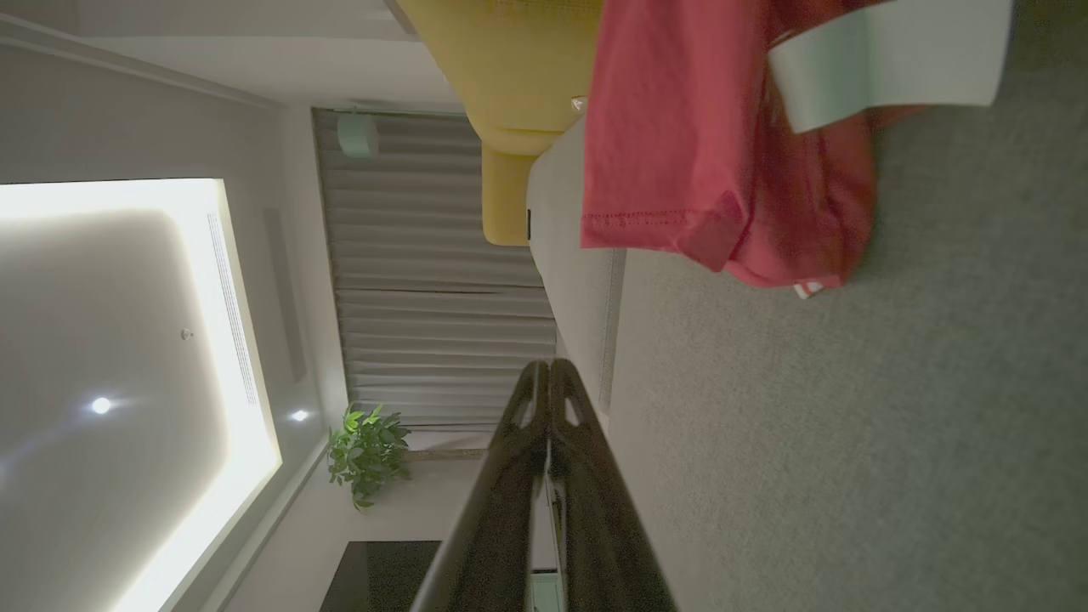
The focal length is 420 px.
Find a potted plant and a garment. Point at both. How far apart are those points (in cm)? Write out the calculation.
Potted plant: pixel (365, 450), depth ≈ 334.6 cm
Garment: pixel (680, 127), depth ≈ 16.6 cm
Gap across the image ≈ 179.0 cm
Depth gap = 334.6 − 16.6 = 318.0 cm
Total distance = √(gap across the image² + depth gap²) = √(179.0² + 318.0²) = 364.9 cm
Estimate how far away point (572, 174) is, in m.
0.87
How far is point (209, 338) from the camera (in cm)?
273.2
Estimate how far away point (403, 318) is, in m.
3.98
